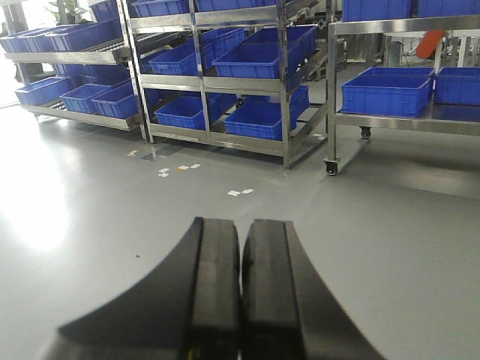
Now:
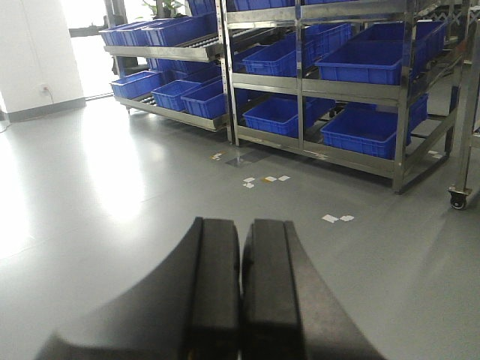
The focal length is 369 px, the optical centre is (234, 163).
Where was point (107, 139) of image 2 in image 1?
[16, 146]
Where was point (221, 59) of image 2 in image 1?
[128, 62]
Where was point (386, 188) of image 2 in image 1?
[280, 165]
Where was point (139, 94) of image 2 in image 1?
[47, 100]
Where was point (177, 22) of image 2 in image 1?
[82, 27]
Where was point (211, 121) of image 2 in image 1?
[124, 121]
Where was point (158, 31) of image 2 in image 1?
[63, 37]
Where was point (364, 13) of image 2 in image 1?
[246, 19]
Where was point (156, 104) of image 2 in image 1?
[66, 109]
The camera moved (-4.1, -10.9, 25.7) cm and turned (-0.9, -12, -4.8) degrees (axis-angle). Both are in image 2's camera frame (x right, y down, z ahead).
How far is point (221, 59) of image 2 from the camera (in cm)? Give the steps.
In image 1: (128, 62)
Lens distortion: small
Without the rotation = (128, 62) rotated by (0.9, 12, 4.8) degrees = (216, 54)
Disparity in x = 216 - 221 = -5 px, too small to triangulate
Estimated depth: about 267.5 cm
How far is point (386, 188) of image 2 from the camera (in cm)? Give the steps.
In image 1: (280, 165)
Lens distortion: small
Without the rotation = (280, 165) rotated by (0.9, 12, 4.8) degrees = (362, 167)
Disparity in x = 362 - 386 = -24 px
Pixels from centre = 362 - 234 = 128 px
Depth = (focal length * move right - pixels from centre * move ahead) / disparity = (369 * (-4.1) - 128 * 25.7) / (-24) = (-1512.9 - 3289.6) / (-24) = -4802.5 / (-24) = 200.1 cm
